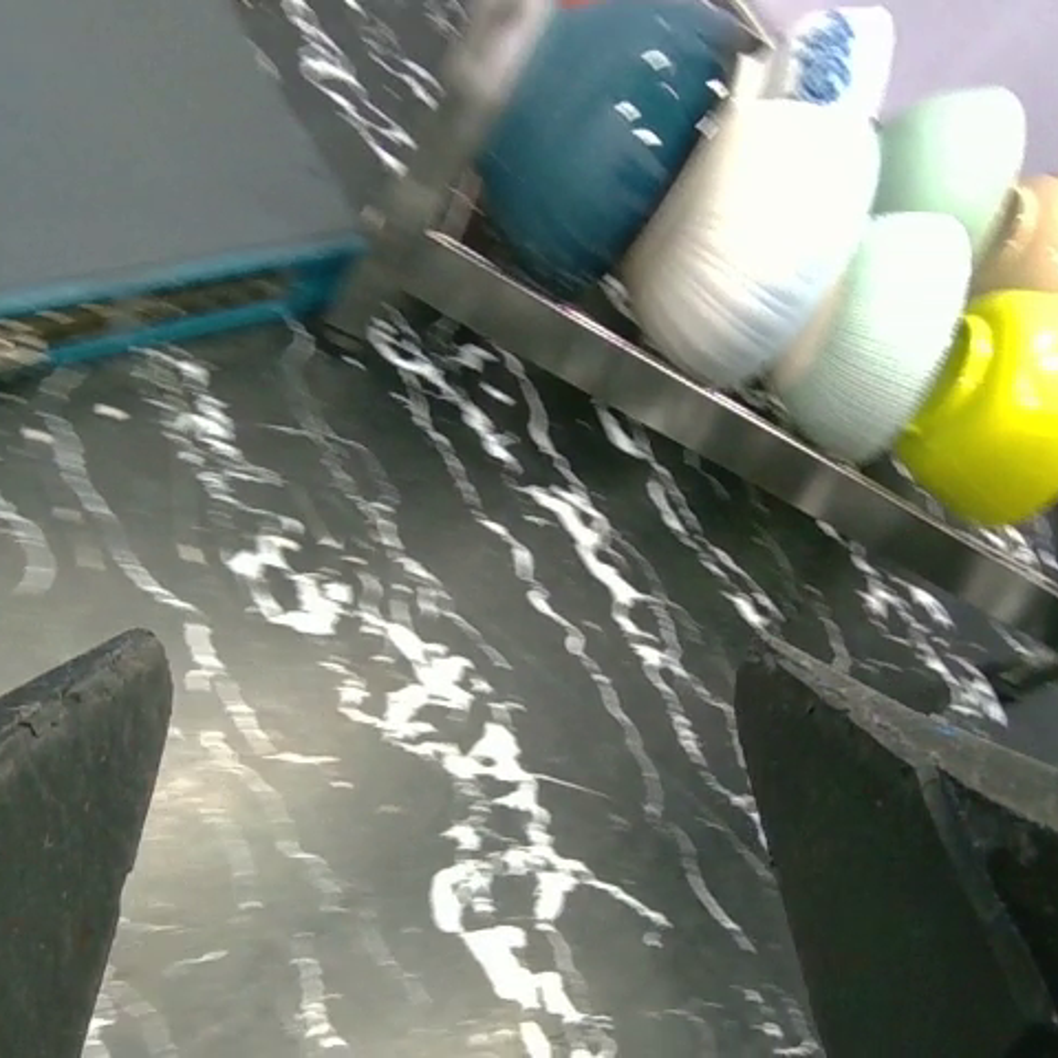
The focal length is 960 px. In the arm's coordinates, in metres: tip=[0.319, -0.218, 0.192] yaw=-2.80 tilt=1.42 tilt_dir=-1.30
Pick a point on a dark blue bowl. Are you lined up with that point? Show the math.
Dark blue bowl: at (616, 98)
Spot straight below the gripper: (197, 860)
Offset right in the image ~ 0.084 m
Offset up in the image ~ 0.248 m
Image right, in the arm's axes = (cos(yaw), sin(yaw)) = (cos(-2.80), sin(-2.80)) = (-0.942, -0.335)
Image up, in the arm's axes = (-sin(yaw), cos(yaw)) = (0.335, -0.942)
Move = offset right * image right + offset up * image up = 0.084 * (-0.942, -0.335) + 0.248 * (0.335, -0.942) = (0.004, -0.262) m
Goal = tip + move = (0.319, -0.218) + (0.004, -0.262) = (0.323, -0.480) m
Length of the move = sqrt(0.004**2 + (-0.262)**2) = 0.262 m
Lined up (within 0.02 m)? 0.262 >= 0.02, so no
